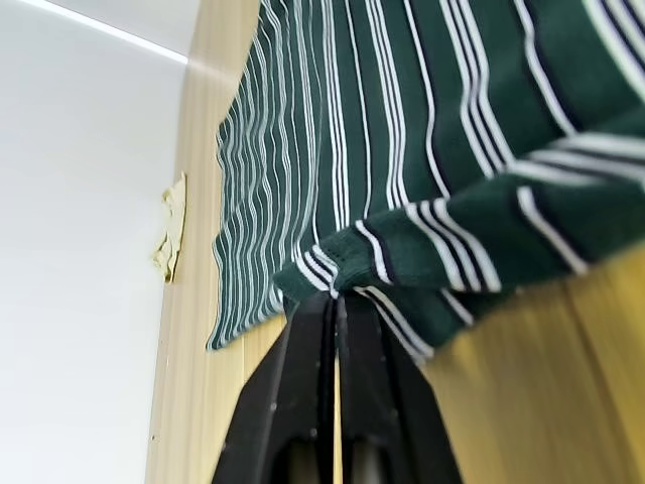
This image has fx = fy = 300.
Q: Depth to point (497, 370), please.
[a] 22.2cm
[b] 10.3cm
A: [b] 10.3cm
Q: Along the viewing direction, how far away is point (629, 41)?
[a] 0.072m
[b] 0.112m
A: [a] 0.072m
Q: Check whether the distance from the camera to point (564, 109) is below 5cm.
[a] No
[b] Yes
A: [a] No
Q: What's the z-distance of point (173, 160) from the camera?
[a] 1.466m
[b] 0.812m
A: [b] 0.812m
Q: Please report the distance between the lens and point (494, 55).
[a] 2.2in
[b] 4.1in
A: [b] 4.1in
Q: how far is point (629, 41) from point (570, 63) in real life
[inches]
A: 0.5in.
